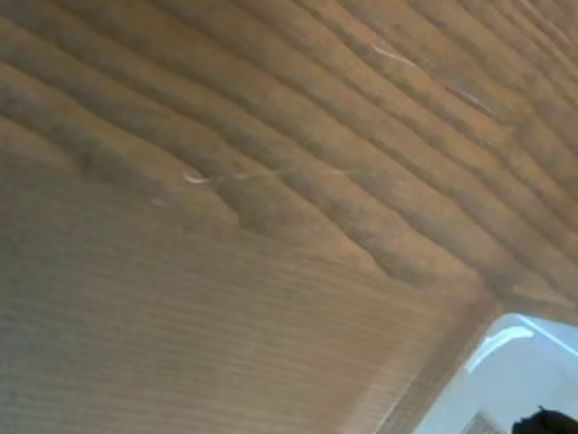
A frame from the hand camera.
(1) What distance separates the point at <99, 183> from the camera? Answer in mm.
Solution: 193 millimetres or so.
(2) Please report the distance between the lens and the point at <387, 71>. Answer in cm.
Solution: It's roughly 23 centimetres from the lens.
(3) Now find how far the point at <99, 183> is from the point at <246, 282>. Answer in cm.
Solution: About 7 centimetres apart.
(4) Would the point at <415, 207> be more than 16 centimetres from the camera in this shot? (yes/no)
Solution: yes
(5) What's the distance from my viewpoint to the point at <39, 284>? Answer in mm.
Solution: Maybe 198 millimetres.
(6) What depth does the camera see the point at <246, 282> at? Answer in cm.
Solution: The point at <246, 282> sits about 24 centimetres away.
